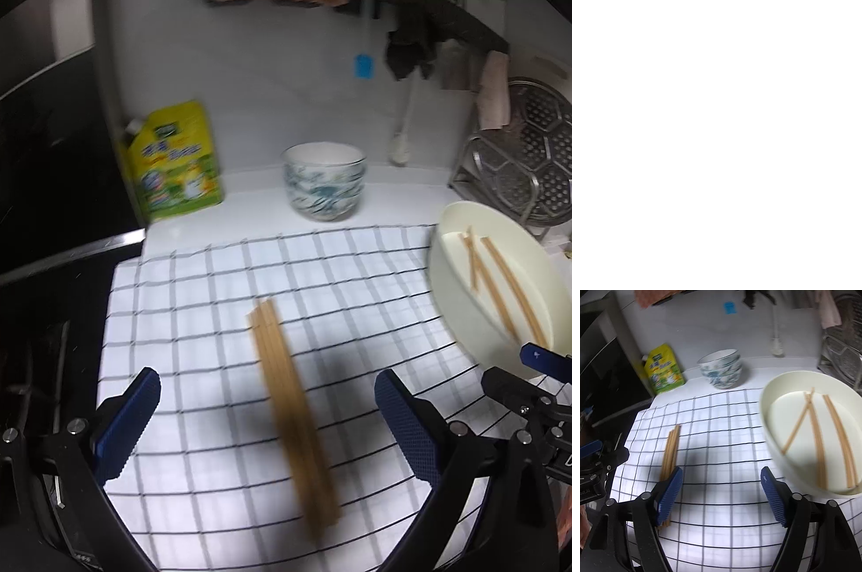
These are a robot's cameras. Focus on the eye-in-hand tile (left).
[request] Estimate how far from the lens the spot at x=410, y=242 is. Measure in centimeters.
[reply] approximately 38.4 centimeters
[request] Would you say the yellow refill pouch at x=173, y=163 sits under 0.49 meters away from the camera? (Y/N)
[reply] Y
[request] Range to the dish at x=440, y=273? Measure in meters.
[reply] approximately 0.287 meters
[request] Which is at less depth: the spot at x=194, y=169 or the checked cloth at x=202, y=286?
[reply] the checked cloth at x=202, y=286
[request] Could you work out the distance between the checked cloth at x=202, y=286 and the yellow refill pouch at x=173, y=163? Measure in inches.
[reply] approximately 8.3 inches
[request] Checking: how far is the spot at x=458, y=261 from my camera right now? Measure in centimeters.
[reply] approximately 34.1 centimeters
